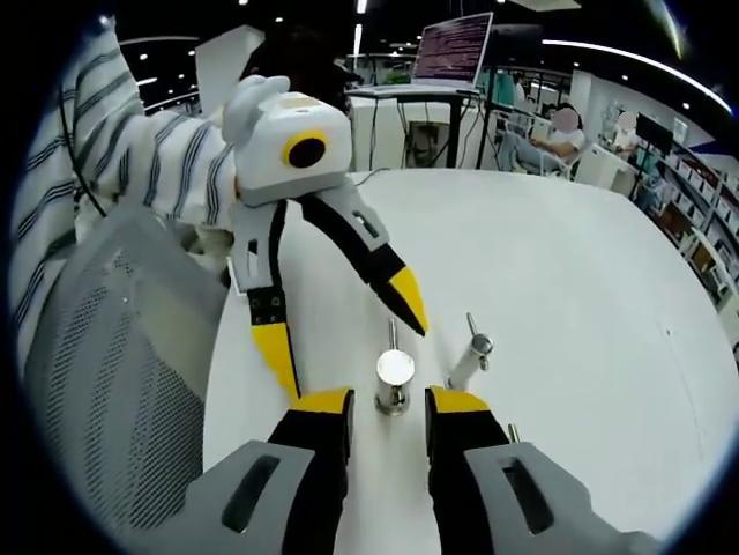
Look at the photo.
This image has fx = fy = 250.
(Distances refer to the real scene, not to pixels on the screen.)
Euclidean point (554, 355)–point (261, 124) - 27.9 centimetres.
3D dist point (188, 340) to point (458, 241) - 32.3 centimetres.
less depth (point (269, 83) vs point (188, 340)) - Point (269, 83).
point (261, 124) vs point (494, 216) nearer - Point (261, 124).
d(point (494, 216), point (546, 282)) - 13.7 centimetres.
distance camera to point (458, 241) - 28.9 centimetres.
